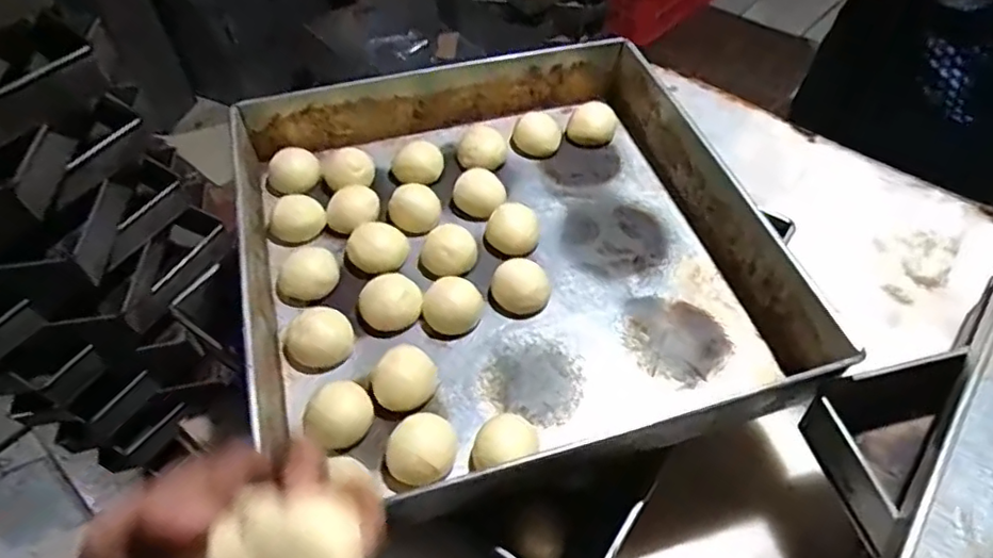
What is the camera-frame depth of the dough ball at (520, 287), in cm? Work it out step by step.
Edges: (489, 288), (551, 288)
Actual size parallel to the image plane ~ 5.4 cm
Apparent size = 551 - 489 = 62 px
Focal length ~ 640 px
Distance = focal length * actual size / apparent size = 640 * 5.4 / 62 = 55.7 cm
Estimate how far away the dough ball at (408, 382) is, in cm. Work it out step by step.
Edges: (369, 379), (438, 379)
Actual size parallel to the image plane ~ 5.3 cm
Apparent size = 438 - 369 = 69 px
Distance = focal length * actual size / apparent size = 640 * 5.3 / 69 = 49.2 cm
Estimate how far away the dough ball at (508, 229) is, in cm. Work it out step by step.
Edges: (485, 230), (540, 230)
Actual size parallel to the image plane ~ 5.0 cm
Apparent size = 540 - 485 = 55 px
Distance = focal length * actual size / apparent size = 640 * 5.0 / 55 = 58.2 cm
